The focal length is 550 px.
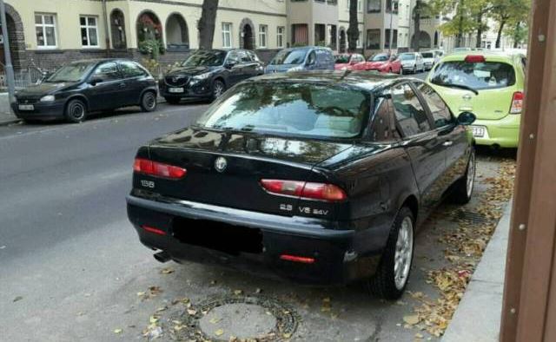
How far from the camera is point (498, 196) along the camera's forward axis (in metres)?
6.50

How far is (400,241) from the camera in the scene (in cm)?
381

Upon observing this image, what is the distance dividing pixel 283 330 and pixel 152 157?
4.70 ft

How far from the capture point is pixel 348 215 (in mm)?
3207

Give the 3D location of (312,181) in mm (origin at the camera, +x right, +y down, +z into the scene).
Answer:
(198, 63, 3178)

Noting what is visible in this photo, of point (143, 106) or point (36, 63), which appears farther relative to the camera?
point (36, 63)

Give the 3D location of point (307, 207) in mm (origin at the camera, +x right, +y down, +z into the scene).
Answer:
(174, 214, 3199)

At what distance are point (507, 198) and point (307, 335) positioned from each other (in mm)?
3977

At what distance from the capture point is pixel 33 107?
42.4 ft

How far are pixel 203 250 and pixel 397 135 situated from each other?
5.41 ft

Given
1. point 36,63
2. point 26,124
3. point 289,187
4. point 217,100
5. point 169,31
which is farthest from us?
point 169,31

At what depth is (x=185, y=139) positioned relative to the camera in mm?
3885

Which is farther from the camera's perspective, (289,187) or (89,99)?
(89,99)

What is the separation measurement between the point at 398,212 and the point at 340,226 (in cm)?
71

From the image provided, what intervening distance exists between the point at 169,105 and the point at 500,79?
38.0 feet

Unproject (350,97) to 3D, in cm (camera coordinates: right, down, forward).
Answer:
(54, -54, 407)

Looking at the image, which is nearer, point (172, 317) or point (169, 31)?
point (172, 317)

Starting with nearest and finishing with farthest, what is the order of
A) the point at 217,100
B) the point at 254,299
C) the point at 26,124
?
the point at 254,299 → the point at 217,100 → the point at 26,124

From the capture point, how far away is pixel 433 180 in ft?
15.1

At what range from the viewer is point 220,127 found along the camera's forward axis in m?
4.20

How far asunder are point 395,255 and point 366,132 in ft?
2.83

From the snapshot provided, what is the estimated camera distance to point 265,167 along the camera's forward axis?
329cm

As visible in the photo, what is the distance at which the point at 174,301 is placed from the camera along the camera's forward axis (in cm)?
383
